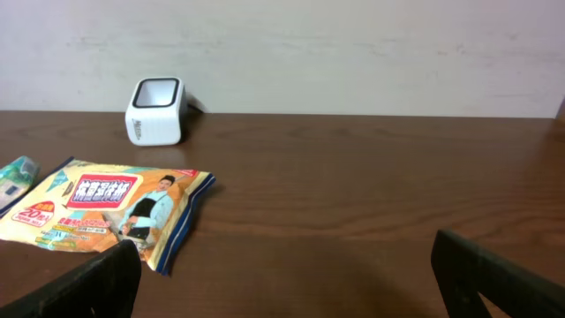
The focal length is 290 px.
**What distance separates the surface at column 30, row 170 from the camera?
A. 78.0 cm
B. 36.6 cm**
B

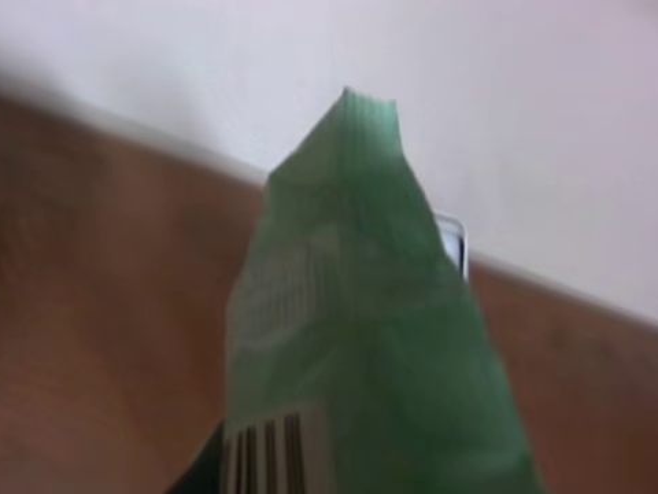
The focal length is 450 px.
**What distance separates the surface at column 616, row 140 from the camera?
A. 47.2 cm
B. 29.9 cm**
A

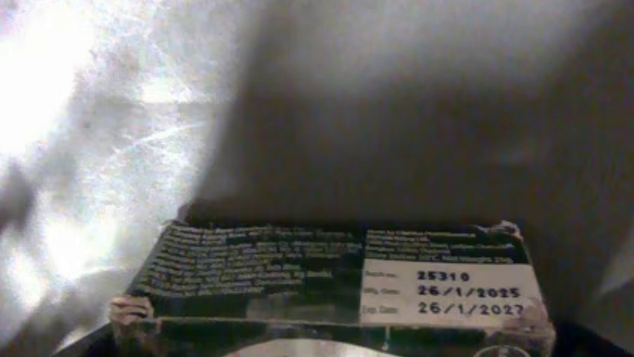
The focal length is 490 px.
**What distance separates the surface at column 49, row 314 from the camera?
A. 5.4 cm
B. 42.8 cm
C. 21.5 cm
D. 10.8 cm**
D

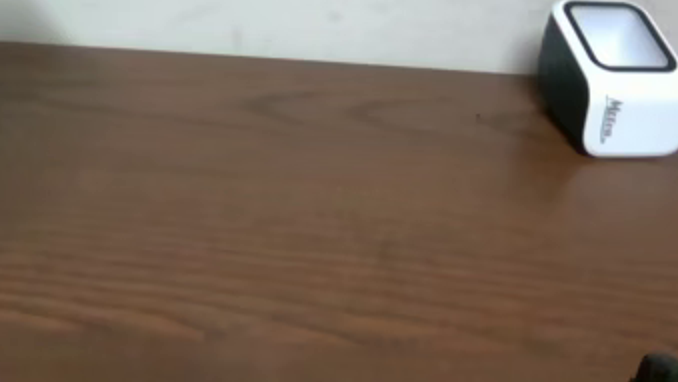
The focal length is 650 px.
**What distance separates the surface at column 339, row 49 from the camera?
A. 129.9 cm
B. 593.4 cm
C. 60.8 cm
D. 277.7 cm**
C

